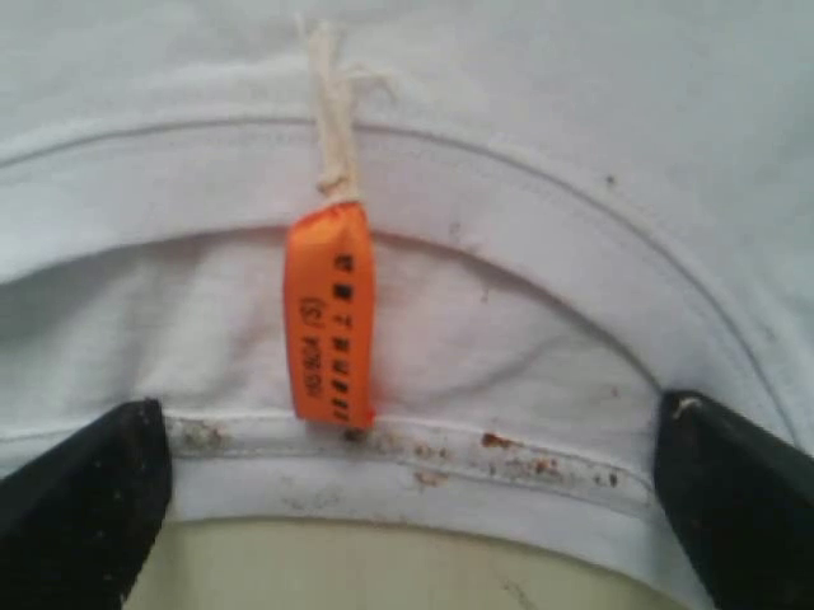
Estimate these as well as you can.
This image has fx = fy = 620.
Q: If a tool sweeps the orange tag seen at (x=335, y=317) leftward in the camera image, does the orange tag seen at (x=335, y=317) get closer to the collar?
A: No
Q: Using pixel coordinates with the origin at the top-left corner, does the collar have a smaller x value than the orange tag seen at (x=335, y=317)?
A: No
